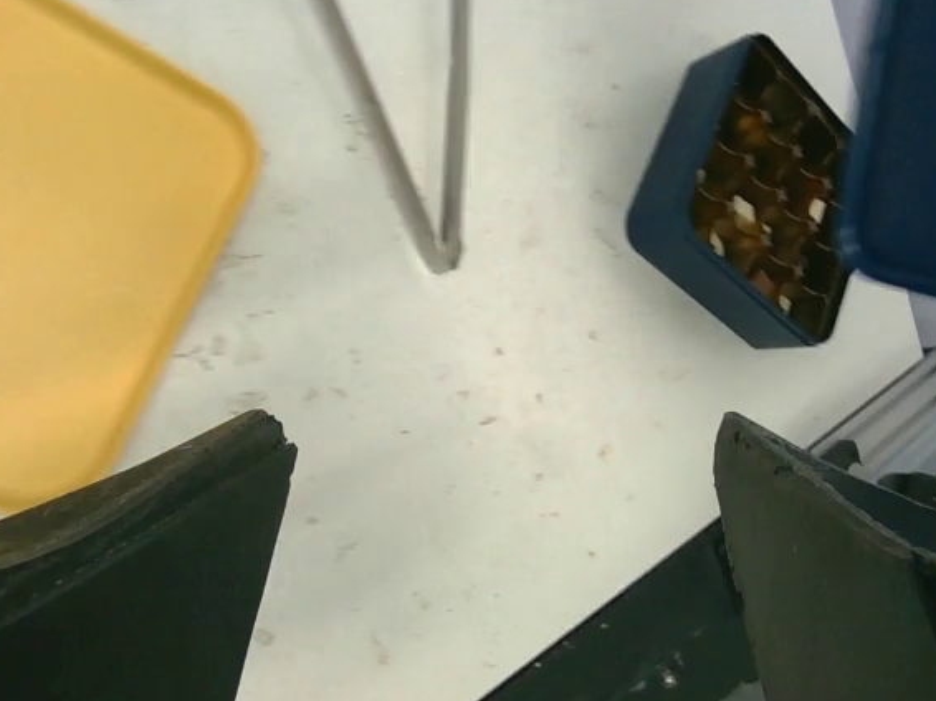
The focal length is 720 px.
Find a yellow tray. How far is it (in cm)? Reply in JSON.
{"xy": [38, 164], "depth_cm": 32.8}
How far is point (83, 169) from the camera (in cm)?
33.8
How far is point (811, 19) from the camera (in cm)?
66.4
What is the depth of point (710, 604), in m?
0.551
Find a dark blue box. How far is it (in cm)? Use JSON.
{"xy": [665, 242], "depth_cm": 50.2}
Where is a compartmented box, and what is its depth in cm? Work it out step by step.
Pixel: (735, 210)
Opposite edges: (713, 313), (807, 83)
Size in pixels = √((807 - 713)² + (313 - 83)²) = 248 px
Physical size ≈ 19.8 cm
Depth = focal length · physical size / size in pixels = 720 · 19.8 / 248 = 57.5 cm
